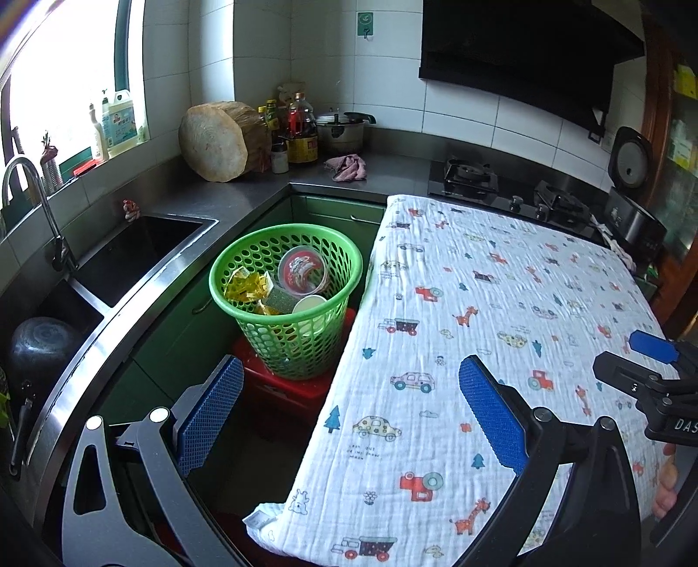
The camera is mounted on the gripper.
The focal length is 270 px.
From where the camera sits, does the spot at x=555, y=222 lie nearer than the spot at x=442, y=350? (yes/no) No.
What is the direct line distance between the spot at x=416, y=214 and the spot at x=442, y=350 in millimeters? Approximately 387 millimetres.
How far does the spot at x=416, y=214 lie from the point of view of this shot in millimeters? Approximately 628 millimetres.
